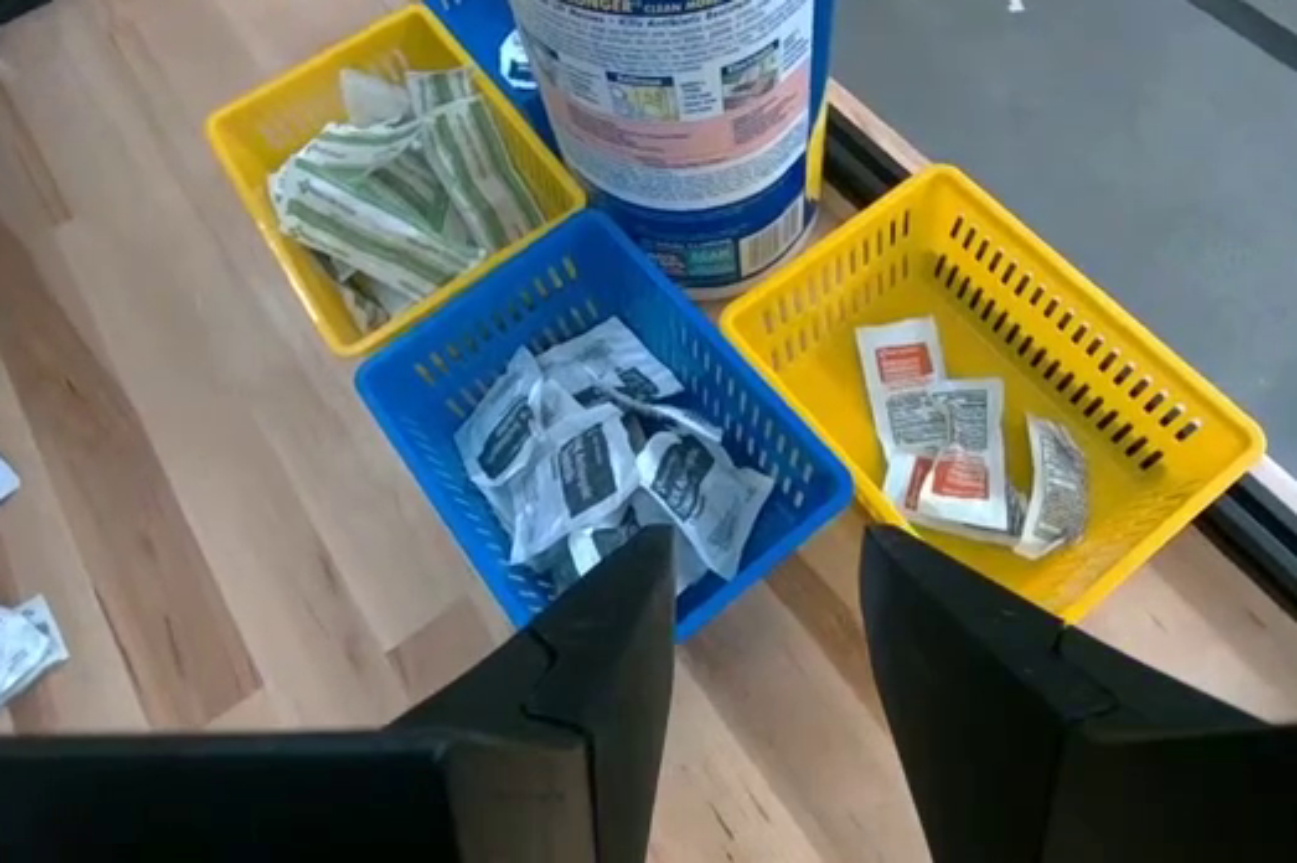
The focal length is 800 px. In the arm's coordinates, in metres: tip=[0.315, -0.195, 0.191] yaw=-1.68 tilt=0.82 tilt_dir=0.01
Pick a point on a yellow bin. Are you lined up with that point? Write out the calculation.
Yellow bin: at (931, 254)
Where the gripper would land if lowered vertically: (797, 712)
Offset right in the image ~ 0.065 m
Offset up in the image ~ 0.178 m
Image right, in the arm's axes = (cos(yaw), sin(yaw)) = (cos(-1.68), sin(-1.68)) = (-0.109, -0.994)
Image up, in the arm's axes = (-sin(yaw), cos(yaw)) = (0.994, -0.109)
Move = offset right * image right + offset up * image up = 0.065 * (-0.109, -0.994) + 0.178 * (0.994, -0.109) = (0.170, -0.084) m
New position = tip + move = (0.315, -0.195) + (0.170, -0.084) = (0.485, -0.279) m
Length of the move = sqrt(0.170**2 + (-0.084)**2) = 0.190 m
Lined up (within 0.02 m)? 0.190 >= 0.02, so no
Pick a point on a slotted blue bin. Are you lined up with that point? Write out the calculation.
Slotted blue bin: at (579, 281)
Where the gripper would land if lowered vertically: (797, 712)
Offset right in the image ~ -0.080 m
Offset up in the image ~ 0.162 m
Image right, in the arm's axes = (cos(yaw), sin(yaw)) = (cos(-1.68), sin(-1.68)) = (-0.109, -0.994)
Image up, in the arm's axes = (-sin(yaw), cos(yaw)) = (0.994, -0.109)
Move = offset right * image right + offset up * image up = -0.080 * (-0.109, -0.994) + 0.162 * (0.994, -0.109) = (0.170, 0.062) m
New position = tip + move = (0.315, -0.195) + (0.170, 0.062) = (0.485, -0.133) m
Length of the move = sqrt(0.170**2 + 0.062**2) = 0.181 m
Lined up (within 0.02 m)? 0.181 >= 0.02, so no
